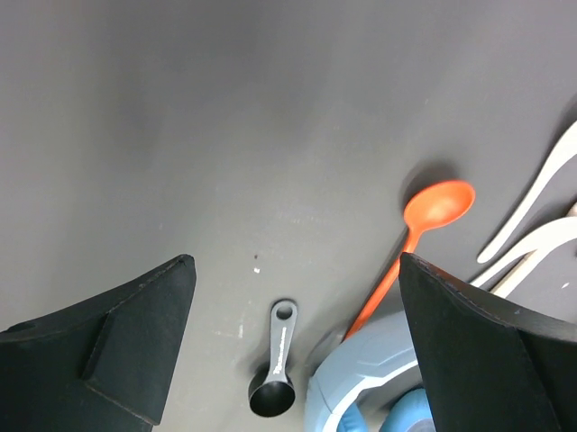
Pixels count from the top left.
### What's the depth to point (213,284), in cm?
23.6 cm

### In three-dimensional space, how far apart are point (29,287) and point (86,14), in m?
0.161 m

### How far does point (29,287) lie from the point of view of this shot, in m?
0.211 m

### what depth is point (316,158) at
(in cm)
20.0 cm

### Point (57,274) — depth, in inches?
8.2 in

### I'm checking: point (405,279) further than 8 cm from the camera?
yes

